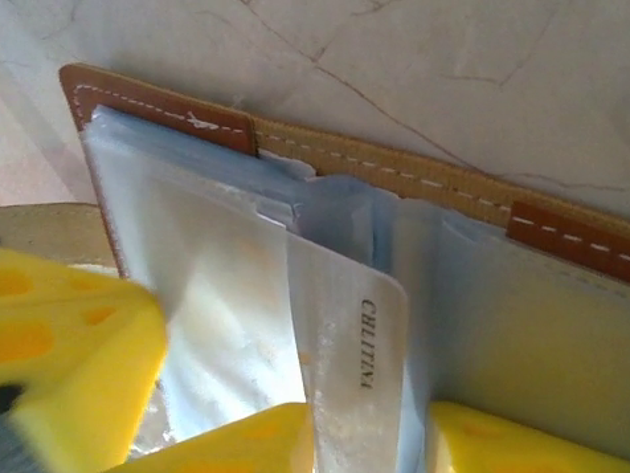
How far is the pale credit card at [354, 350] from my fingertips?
0.9 inches
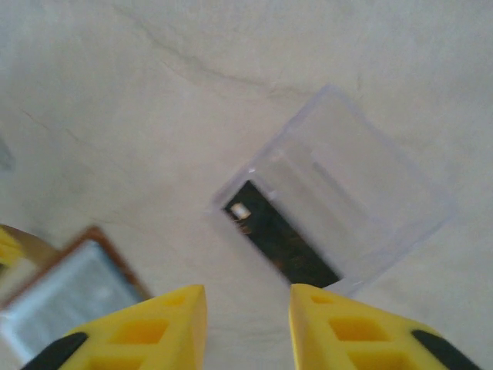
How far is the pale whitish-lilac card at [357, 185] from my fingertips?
6.6 inches
